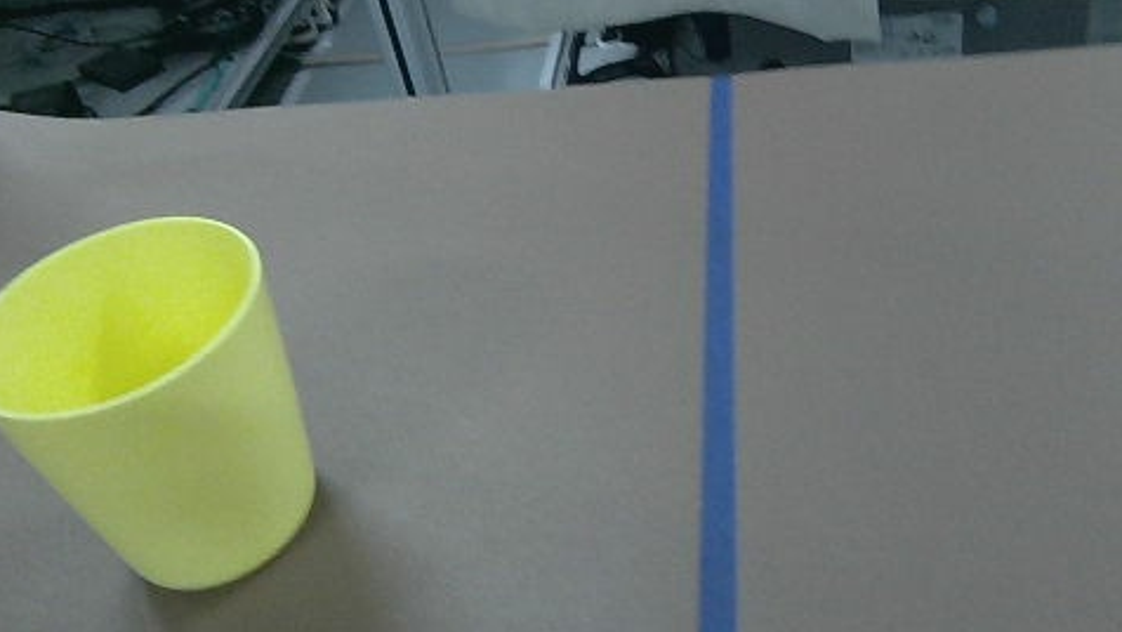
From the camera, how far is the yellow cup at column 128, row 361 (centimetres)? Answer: I'd say 32.0 cm.
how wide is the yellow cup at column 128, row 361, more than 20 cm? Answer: no
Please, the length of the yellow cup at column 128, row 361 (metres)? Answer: Roughly 0.102 m.
